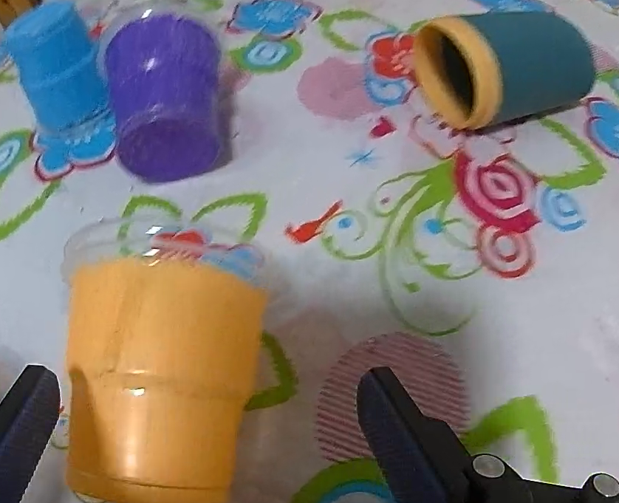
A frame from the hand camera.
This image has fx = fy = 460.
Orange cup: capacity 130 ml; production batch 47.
distance from camera to the teal cup at pixel (503, 69) (cm)? Number only. Answer: 20
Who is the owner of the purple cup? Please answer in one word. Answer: Unknown
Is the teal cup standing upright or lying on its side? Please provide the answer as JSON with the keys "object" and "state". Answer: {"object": "teal cup", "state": "lying on its side"}
please estimate depth for the purple cup at pixel (167, 98)
Give it in cm. Number only. Answer: 20
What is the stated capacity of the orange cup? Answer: It is 130 ml.
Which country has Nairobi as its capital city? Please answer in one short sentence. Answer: Nairobi is the capital city of Kenya.
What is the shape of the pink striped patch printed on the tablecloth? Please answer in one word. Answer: Circle
am i right that the spot at pixel (250, 252) is further from camera than the orange cup at pixel (159, 375)
True or false? Answer: true
From where this photo was taken, how far away is the blue cup at pixel (60, 72) (cm)? Number only. Answer: 23
